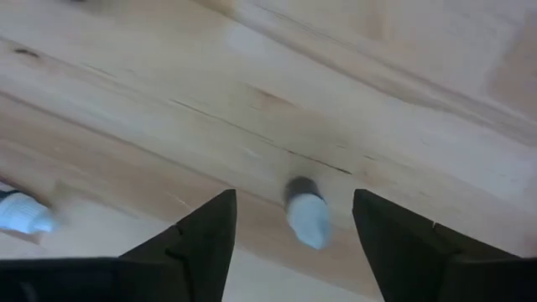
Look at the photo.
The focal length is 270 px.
- The small bottle seen at <27, 217> is on the left or the right of the end effector?
= left
- Give the vertical distance between the gripper's pointing direction and the small bottle seen at <27, 217> in the hand-mounted camera view. (Unit: centimeters) Number only. Positive means up.
= -2.3
